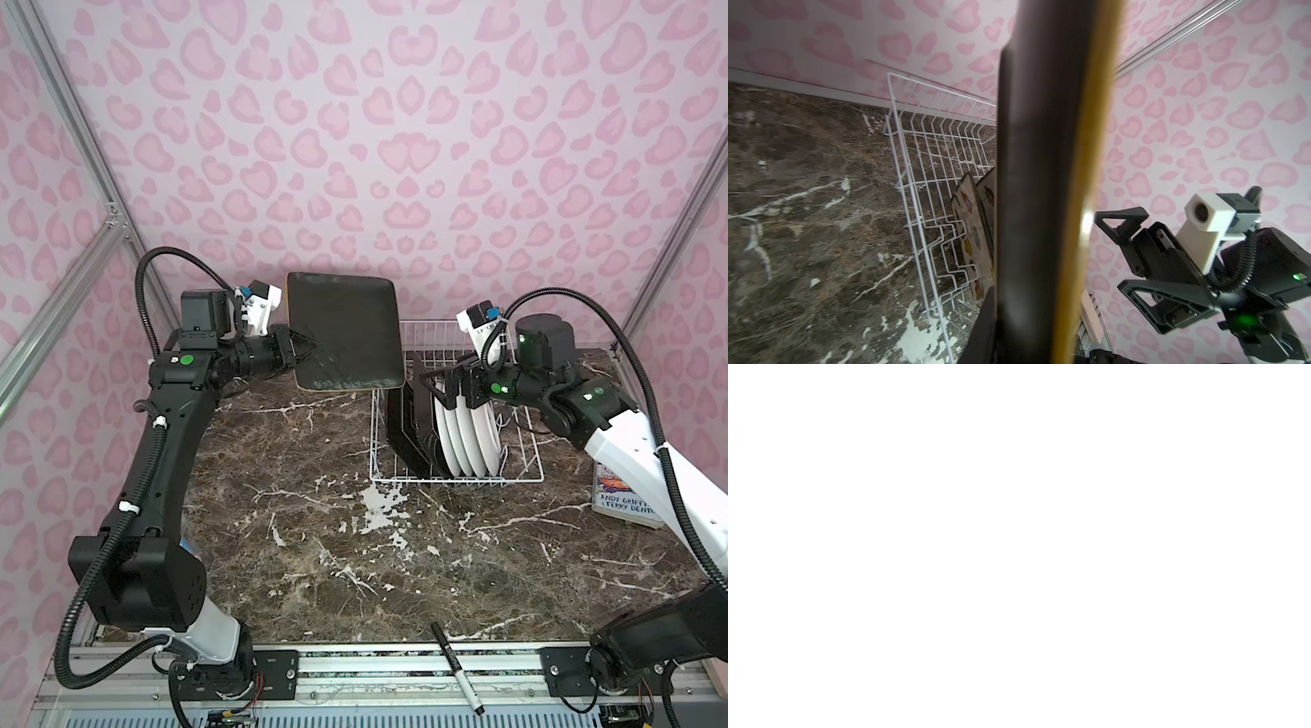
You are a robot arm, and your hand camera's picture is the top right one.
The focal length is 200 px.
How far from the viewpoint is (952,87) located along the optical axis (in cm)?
52.3

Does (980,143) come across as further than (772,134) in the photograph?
Yes

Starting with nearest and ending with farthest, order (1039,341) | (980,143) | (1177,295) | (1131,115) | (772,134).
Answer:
(1039,341)
(1177,295)
(772,134)
(980,143)
(1131,115)

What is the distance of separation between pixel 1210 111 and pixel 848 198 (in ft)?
3.110

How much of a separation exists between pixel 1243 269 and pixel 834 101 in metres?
0.662

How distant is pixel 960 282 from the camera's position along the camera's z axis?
1.469ft

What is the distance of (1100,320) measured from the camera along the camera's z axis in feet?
2.780

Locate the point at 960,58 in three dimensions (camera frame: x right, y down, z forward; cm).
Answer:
(-11.4, -25.4, 45.0)

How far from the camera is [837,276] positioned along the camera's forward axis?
30.6 cm

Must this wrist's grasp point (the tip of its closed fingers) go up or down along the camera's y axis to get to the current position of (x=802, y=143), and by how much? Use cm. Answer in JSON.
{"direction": "up", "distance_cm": 10.8}

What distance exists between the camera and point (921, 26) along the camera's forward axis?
35.6 cm

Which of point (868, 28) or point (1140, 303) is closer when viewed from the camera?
point (1140, 303)

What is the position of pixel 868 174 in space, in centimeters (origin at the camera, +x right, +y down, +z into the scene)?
(-26.8, -1.2, 38.3)

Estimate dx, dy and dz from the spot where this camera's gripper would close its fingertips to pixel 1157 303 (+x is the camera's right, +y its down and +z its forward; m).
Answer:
(0.171, 0.082, 0.144)

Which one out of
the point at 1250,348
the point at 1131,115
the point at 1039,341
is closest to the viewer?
the point at 1039,341

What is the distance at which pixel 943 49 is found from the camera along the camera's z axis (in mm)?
414

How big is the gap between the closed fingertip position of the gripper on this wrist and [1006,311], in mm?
32

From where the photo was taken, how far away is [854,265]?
32.5 centimetres

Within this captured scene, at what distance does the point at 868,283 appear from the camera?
33.1 centimetres

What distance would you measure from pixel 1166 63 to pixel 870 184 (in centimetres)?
89.9

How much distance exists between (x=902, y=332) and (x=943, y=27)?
506 mm

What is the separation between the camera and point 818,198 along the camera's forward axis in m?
0.319

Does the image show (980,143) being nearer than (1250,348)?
No

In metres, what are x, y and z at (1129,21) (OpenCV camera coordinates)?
(0.309, -0.393, 0.534)

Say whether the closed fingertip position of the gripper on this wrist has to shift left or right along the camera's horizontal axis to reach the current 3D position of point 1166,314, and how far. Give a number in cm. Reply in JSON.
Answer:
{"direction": "right", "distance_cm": 17.0}

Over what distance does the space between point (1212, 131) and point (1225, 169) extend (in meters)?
0.112

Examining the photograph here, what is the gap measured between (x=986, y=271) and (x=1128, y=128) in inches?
27.57
